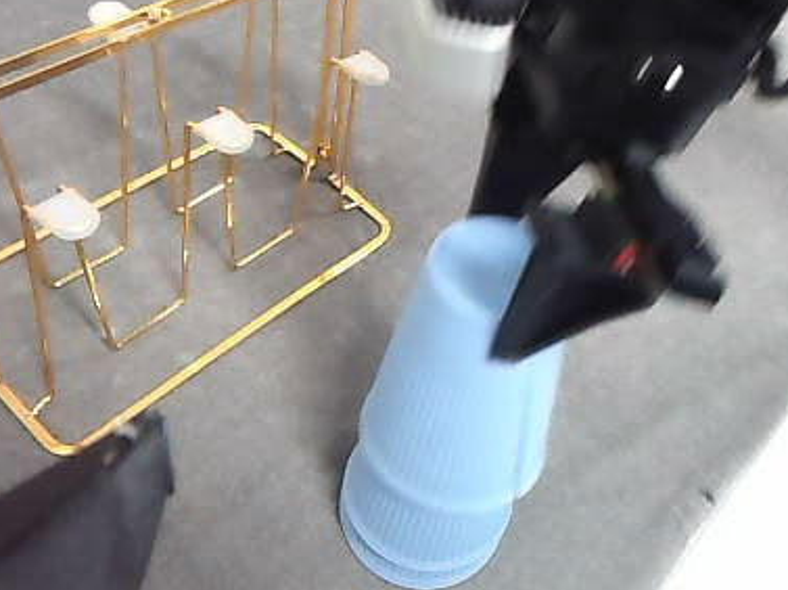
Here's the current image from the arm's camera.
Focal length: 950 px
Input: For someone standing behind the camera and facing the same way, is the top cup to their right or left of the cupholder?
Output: right
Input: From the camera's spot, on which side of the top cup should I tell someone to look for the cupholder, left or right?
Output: left
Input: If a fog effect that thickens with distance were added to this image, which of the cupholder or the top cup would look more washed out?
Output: the cupholder
